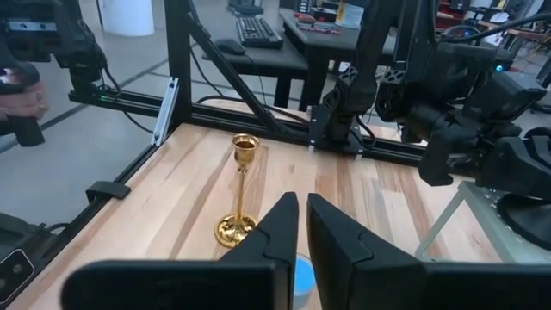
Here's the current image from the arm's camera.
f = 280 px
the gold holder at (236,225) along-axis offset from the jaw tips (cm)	24.7
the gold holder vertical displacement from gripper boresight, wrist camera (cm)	17.7 down
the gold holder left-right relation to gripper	left
